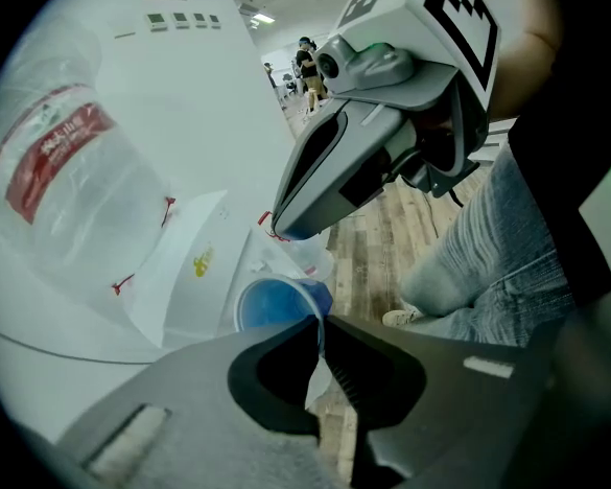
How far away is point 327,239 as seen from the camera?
1173 mm

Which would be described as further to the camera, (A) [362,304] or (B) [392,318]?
(A) [362,304]

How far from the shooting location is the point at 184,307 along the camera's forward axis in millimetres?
201

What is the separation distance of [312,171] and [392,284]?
0.973m

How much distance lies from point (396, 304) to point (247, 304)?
0.926m

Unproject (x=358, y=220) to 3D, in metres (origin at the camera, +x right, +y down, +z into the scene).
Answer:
(0.413, -0.183, 1.171)

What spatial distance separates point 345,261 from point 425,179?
991 millimetres

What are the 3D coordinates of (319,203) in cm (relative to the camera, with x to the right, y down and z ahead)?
(0.7, -2.3, 8.5)

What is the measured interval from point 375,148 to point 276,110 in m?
1.373

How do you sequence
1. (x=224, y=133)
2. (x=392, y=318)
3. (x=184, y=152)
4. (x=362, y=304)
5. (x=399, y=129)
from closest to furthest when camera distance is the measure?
(x=399, y=129) → (x=184, y=152) → (x=224, y=133) → (x=392, y=318) → (x=362, y=304)

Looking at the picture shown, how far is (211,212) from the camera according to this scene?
25.8 cm

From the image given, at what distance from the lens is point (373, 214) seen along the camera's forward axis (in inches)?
45.37

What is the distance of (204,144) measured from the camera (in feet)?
1.635

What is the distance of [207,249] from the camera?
0.248 meters

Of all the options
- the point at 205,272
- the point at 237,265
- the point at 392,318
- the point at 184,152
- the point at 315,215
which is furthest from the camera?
the point at 392,318

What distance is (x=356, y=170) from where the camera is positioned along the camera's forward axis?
0.234ft

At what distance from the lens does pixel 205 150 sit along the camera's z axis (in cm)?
50.7

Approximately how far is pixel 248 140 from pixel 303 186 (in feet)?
2.895

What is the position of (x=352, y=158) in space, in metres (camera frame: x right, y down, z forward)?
(0.022, -0.042, 0.068)

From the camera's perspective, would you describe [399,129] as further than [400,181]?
No

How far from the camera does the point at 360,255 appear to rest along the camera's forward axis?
40.47 inches

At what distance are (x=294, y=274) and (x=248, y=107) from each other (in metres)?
0.940

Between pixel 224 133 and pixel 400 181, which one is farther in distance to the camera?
pixel 400 181
